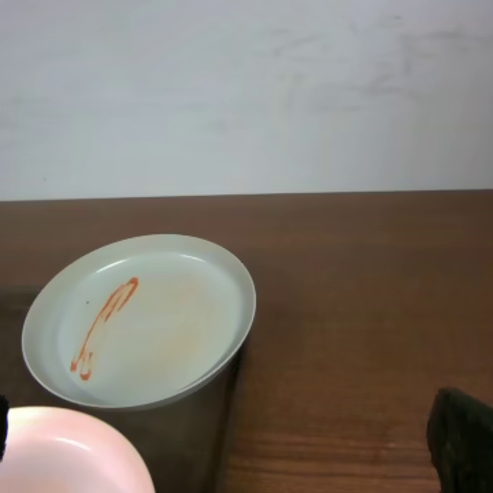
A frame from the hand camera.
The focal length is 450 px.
- Which one is deeper in the image, the brown tray or the white plate at 156,293?
- The white plate.
- Width across the white plate at 156,293, please. (Unit: inches)
- 7.5 in.
